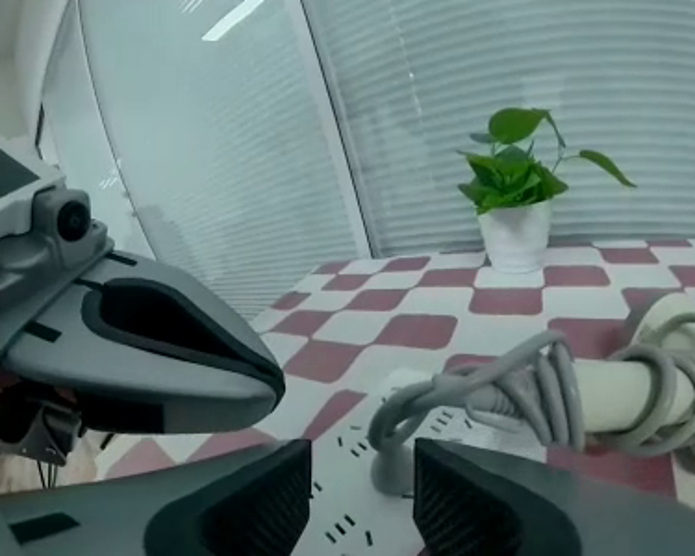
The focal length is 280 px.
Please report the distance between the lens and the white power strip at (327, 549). 0.099 meters.
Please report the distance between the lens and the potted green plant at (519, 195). 0.300 meters.
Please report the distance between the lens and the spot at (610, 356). 0.170 meters.
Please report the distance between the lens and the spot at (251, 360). 0.115 meters.
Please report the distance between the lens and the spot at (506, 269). 0.356 meters.
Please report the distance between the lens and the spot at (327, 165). 0.609 meters.
